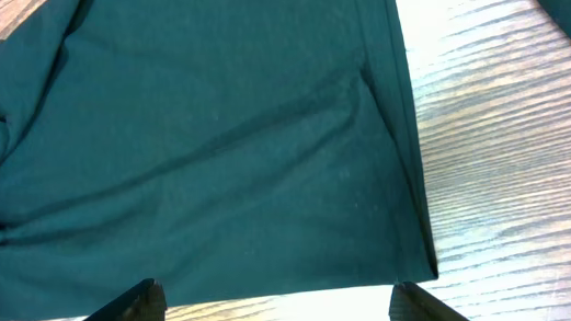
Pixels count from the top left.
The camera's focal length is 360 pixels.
Let me know how far beyond point column 489, row 237 point column 96, row 84 sits along the viewing direction. Tell me briefly.
=> 6.0cm more distance.
